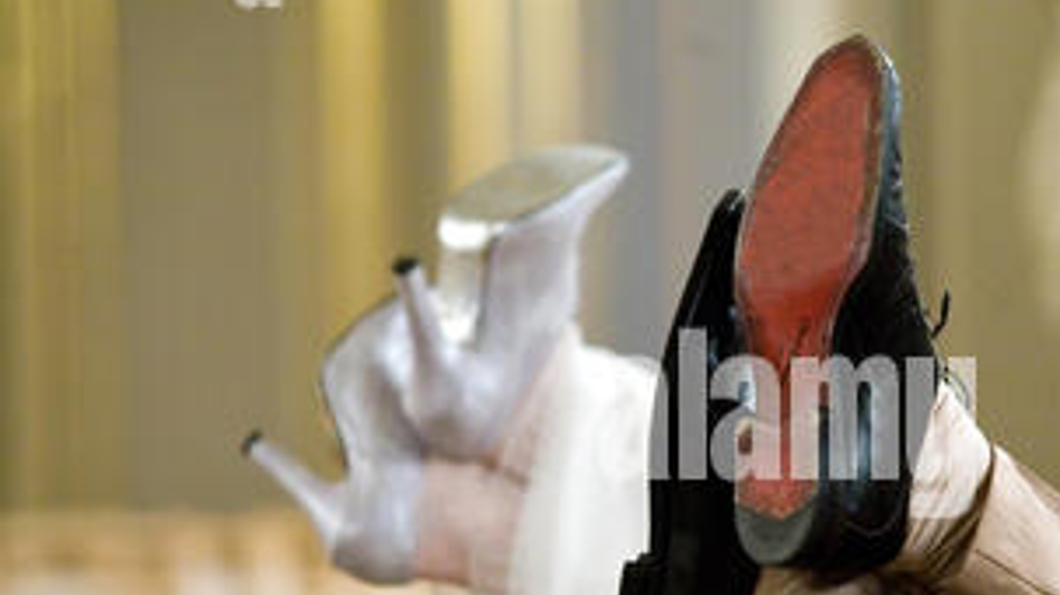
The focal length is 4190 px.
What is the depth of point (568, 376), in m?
3.04
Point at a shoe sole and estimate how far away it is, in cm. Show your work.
Position in the image: (806, 271)
Edge pixels: (764, 558), (841, 47)
Span in pixels = sqrt((841 - 764)^2 + (558 - 47)^2) = 517 px
True span: about 27.5 cm
Depth = focal length * true span / span in pixels = 4190 * 27.5 / 517 = 222.9 cm
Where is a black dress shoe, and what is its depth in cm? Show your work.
Position in the image: (834, 313)
Edge pixels: (834, 572), (848, 40)
Span in pixels = sqrt((848 - 834)^2 + (572 - 40)^2) = 532 px
True span: about 28.0 cm
Depth = focal length * true span / span in pixels = 4190 * 28.0 / 532 = 220.5 cm
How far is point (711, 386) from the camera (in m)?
2.36
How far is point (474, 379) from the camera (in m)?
2.99
